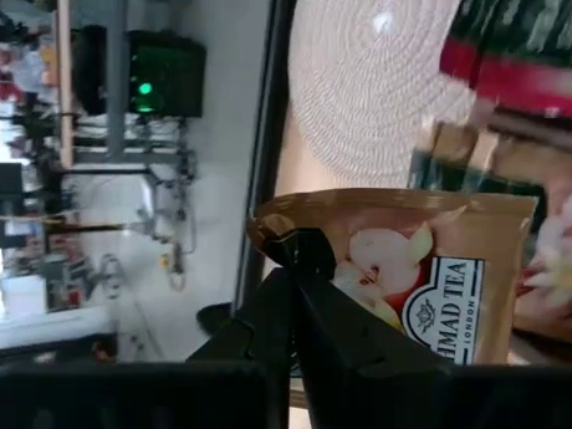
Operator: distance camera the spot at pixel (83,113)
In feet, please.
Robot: 6.9 feet
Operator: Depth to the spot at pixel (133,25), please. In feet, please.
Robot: 7.3 feet
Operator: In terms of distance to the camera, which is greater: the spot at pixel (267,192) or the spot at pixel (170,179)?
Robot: the spot at pixel (170,179)
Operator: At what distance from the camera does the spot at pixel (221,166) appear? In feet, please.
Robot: 6.6 feet
